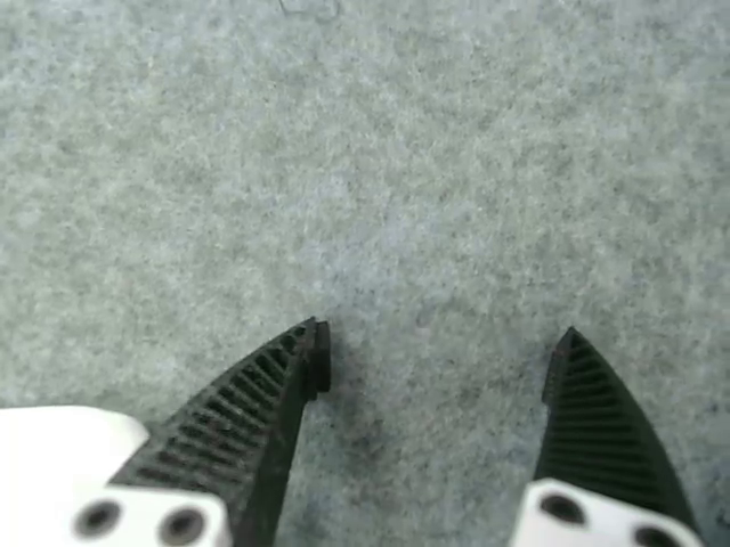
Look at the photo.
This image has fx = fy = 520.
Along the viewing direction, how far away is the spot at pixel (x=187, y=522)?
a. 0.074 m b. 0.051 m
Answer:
a.
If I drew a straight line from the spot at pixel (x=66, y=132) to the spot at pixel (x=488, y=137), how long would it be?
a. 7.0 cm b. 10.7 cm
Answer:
b.
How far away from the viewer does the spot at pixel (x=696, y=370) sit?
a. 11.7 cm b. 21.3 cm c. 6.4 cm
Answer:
a.
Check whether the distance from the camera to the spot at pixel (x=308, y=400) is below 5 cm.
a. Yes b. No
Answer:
b.
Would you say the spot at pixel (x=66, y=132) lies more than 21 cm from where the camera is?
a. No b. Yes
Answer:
a.
